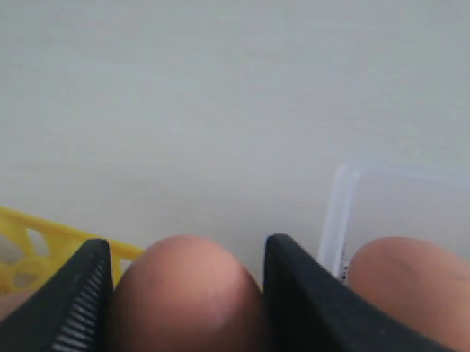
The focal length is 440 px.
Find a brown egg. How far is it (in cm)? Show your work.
Pixel: (187, 316)
Endpoints: (110, 307), (264, 307)
Size in pixels = 264 − 110 = 154 px
True size ≈ 3.5 cm
Depth = focal length × true size ÷ size in pixels = 440 × 3.5 ÷ 154 = 10.0 cm
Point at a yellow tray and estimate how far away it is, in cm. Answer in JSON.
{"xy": [45, 244], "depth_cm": 19.3}
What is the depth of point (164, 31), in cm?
33.0
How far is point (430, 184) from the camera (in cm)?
21.3
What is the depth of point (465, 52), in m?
0.270
